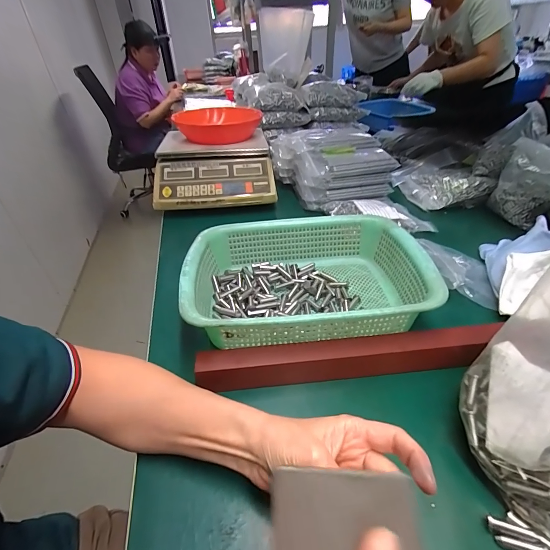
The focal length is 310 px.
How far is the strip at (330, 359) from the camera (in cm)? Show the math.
Opposite edges: (193, 372), (485, 345)
Physical span ~ 31.8 cm
Apparent span = sqrt((485 - 193)**2 + (372 - 345)**2) = 293 px
Distance = focal length * physical span / apparent span = 310 * 31.8 / 293 = 33.6 cm
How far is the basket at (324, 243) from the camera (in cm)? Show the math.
Opposite edges: (179, 291), (437, 267)
Physical span ~ 35.0 cm
Apparent span = sqrt((437 - 179)**2 + (291 - 267)**2) = 259 px
Distance = focal length * physical span / apparent span = 310 * 35.0 / 259 = 41.9 cm
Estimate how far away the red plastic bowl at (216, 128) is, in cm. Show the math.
Opposite edges: (172, 123), (261, 119)
Physical span ~ 21.9 cm
Apparent span = sqrt((261 - 172)**2 + (123 - 119)**2) = 89 px
Distance = focal length * physical span / apparent span = 310 * 21.9 / 89 = 76.3 cm
